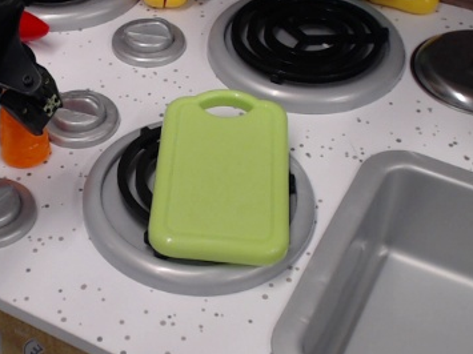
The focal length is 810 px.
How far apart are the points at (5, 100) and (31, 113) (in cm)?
1.7
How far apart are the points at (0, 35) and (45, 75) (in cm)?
3.1
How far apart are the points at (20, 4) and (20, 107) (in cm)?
5.3
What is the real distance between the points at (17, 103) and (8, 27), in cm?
3.9
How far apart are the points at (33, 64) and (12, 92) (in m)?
0.019
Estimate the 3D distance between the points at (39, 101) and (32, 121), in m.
0.020
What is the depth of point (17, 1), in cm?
41.7
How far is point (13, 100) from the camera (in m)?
0.418
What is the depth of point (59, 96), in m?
0.447
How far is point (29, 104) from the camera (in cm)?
42.4
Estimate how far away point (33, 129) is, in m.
0.447
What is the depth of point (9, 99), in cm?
41.9
